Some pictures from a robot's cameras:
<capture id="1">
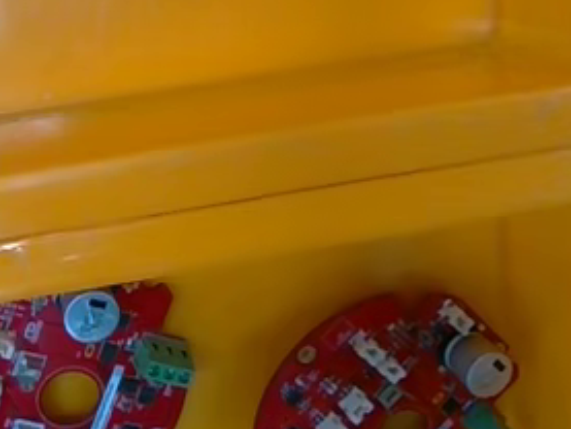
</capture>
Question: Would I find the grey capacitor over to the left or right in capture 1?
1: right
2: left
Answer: 1

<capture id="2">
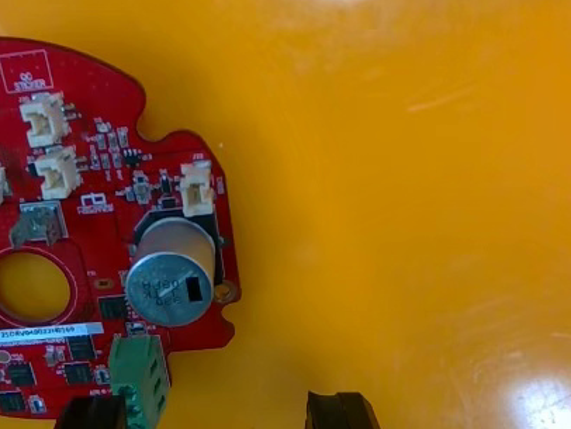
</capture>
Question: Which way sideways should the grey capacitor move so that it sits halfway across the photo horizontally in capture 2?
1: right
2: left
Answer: 1

